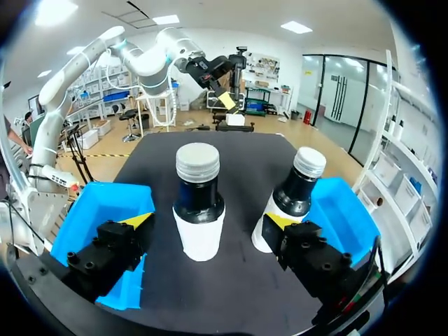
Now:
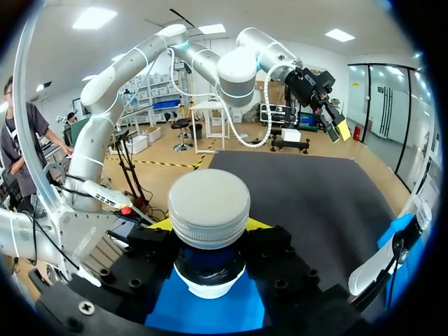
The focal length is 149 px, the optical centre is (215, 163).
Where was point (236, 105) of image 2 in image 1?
[153, 93]
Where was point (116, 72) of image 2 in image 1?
[65, 75]
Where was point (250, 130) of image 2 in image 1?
[197, 117]
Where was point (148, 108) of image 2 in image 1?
[99, 102]
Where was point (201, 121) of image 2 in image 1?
[148, 111]
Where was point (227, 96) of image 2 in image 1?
[145, 87]
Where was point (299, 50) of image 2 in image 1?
[252, 40]
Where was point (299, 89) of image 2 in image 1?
[194, 74]
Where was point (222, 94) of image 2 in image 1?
[142, 86]
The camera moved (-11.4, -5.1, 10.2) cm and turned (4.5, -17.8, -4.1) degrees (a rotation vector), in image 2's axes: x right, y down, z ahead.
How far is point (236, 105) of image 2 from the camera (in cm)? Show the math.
Match in image 1: (153, 93)
Lens distortion: too large to triangulate
Estimated depth ≈ 41.5 cm
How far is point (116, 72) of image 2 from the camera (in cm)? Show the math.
Match in image 1: (65, 75)
Lens distortion: too large to triangulate
Estimated depth ≈ 31.4 cm
